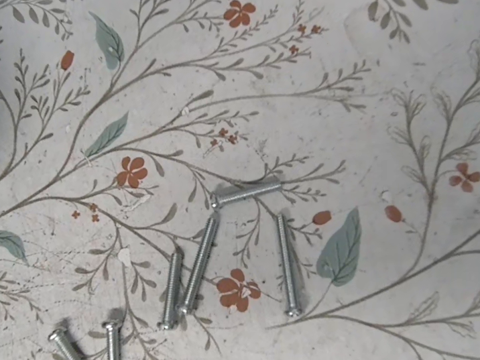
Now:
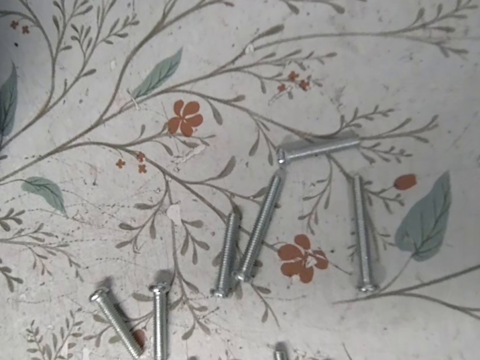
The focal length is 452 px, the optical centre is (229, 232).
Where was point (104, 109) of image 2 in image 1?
[60, 167]
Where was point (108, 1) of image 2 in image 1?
[63, 75]
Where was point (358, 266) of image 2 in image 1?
[286, 293]
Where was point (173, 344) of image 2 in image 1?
out of view
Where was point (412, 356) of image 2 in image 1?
out of view
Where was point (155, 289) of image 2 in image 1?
[107, 326]
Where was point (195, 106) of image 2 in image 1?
[140, 162]
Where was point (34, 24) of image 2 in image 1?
out of view
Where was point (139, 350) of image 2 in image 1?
out of view
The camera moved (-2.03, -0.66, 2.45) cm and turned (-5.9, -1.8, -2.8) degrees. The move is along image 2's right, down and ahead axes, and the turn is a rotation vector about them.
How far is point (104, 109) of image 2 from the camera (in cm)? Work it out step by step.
Same point in image 1: (60, 167)
Lens distortion: small, but non-square pixels can throw off triangulation
Estimated depth ≈ 20.9 cm
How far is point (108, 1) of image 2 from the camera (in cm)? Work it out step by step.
Same point in image 1: (63, 75)
Lens distortion: small, but non-square pixels can throw off triangulation
Estimated depth ≈ 21.0 cm
